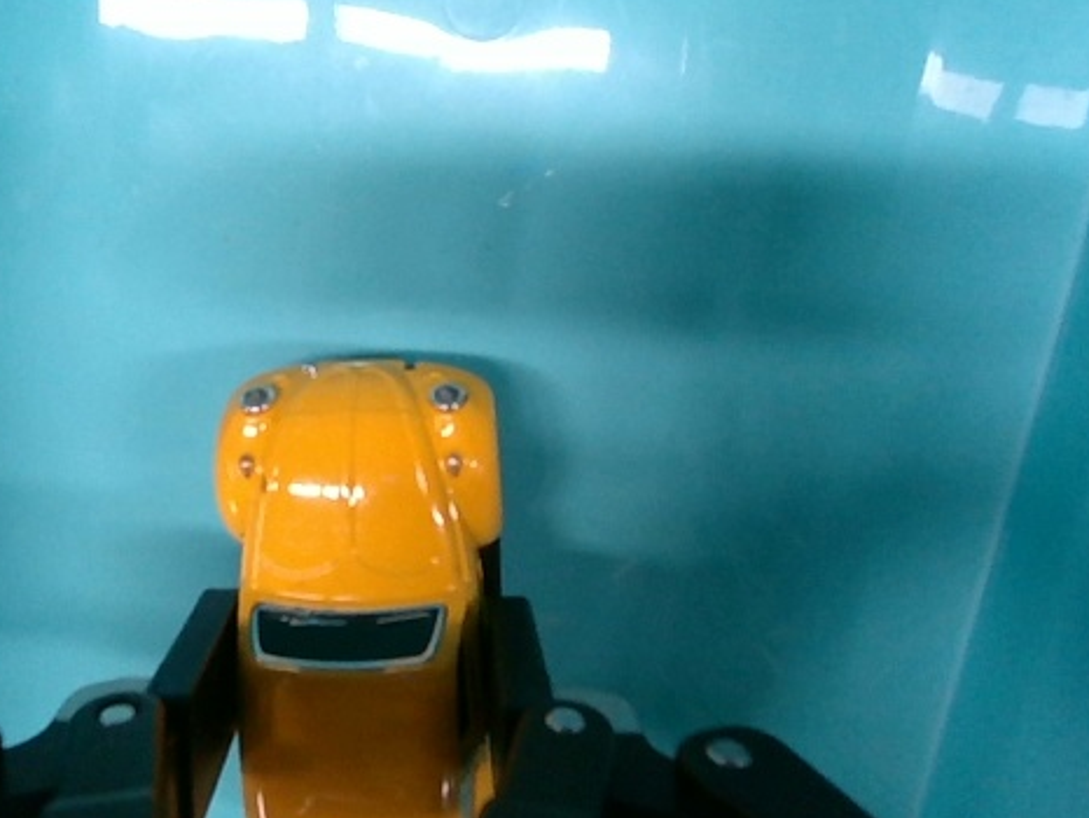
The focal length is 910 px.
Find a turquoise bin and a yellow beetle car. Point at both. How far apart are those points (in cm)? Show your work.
Turquoise bin: pixel (711, 104), depth ≈ 16.2 cm
Yellow beetle car: pixel (358, 470), depth ≈ 14.5 cm
Gap in the image plane ≈ 8.8 cm
Depth gap = 16.2 - 14.5 = 1.7 cm
Total distance = sqrt(gap in the image plane^2 + depth gap^2) = sqrt(8.8^2 + 1.7^2) = 9.0 cm
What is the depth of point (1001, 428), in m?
0.167
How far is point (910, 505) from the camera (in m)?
0.173
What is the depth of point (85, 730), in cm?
11.4
